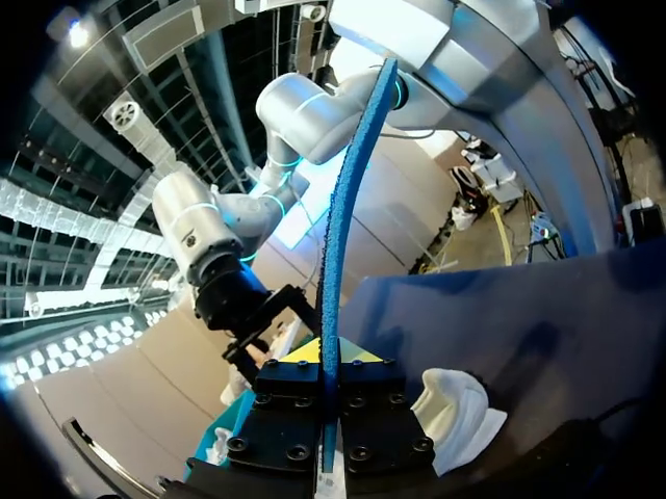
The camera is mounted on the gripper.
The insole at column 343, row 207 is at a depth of 0.08m.
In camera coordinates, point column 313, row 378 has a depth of 0.07m.
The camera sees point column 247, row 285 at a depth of 0.20m.
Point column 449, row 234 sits 2.33m from the camera.
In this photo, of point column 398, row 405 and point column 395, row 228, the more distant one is point column 395, row 228.
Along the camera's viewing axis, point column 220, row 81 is 2.54m out.
